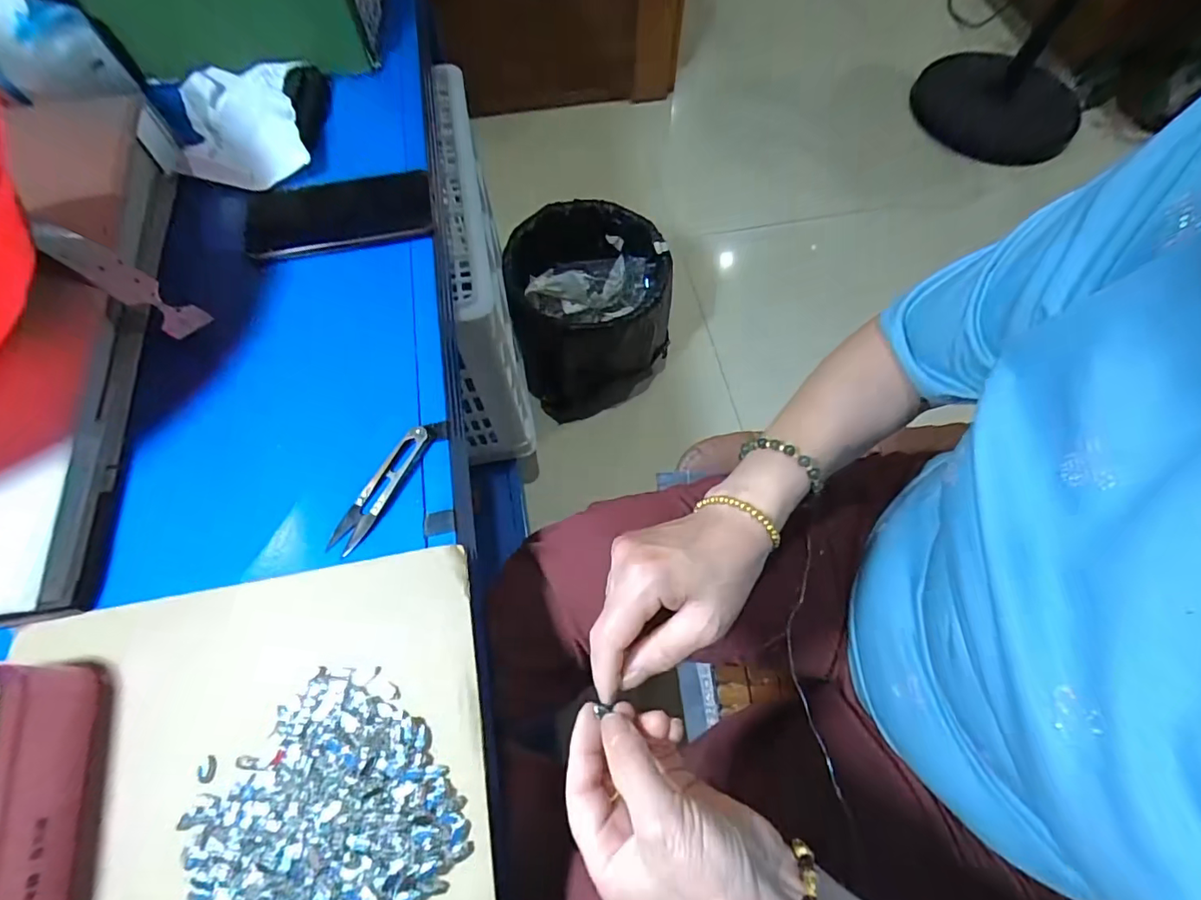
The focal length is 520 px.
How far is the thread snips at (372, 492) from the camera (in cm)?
36.8
